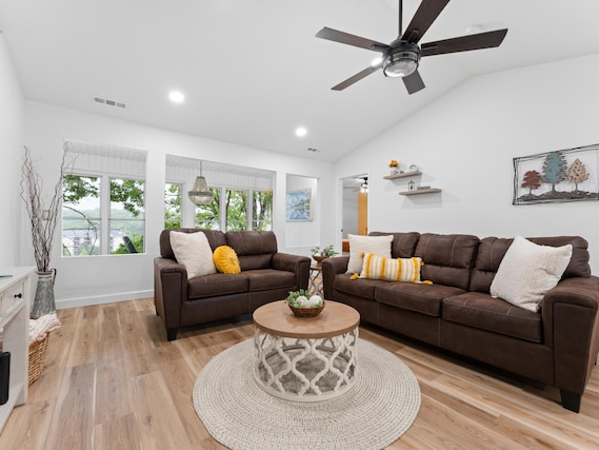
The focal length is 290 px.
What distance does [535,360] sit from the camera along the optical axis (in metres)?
1.75

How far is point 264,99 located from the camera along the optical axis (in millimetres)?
3875

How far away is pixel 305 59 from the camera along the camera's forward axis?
3.28 m

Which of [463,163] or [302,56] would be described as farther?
[463,163]

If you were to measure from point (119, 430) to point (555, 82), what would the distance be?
4.94 meters

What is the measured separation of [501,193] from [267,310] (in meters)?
3.32

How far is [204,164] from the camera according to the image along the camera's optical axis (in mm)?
6138

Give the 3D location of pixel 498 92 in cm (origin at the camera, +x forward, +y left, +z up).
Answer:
(358, -254, 169)

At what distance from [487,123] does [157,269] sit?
4.34 metres

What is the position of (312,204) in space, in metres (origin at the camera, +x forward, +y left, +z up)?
(6.53, -0.30, 0.46)

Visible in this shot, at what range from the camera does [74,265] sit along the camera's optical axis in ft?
11.8

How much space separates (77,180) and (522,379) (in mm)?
6652

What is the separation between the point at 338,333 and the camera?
68.2 inches

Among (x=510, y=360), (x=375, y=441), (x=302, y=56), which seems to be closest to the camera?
(x=375, y=441)

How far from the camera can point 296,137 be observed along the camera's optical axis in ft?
16.1

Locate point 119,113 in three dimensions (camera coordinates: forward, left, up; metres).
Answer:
(3.73, 2.29, 1.43)

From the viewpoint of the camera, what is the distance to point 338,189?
609 centimetres

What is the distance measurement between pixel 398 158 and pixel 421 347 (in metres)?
3.21

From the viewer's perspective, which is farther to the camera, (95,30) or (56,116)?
(56,116)

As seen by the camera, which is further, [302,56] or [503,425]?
[302,56]

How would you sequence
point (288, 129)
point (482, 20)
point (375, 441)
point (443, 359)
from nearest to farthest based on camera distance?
point (375, 441)
point (443, 359)
point (482, 20)
point (288, 129)

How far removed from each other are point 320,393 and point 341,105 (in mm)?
3721

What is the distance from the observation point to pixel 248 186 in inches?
282
